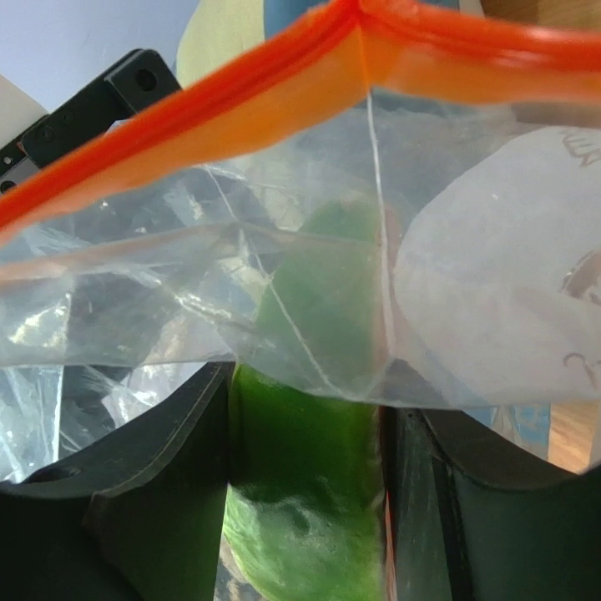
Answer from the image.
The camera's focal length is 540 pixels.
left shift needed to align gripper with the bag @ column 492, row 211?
No.
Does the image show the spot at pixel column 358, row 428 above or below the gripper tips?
Below.
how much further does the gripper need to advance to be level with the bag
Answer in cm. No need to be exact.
Around 9 centimeters.
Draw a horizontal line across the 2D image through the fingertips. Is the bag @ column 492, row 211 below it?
No.
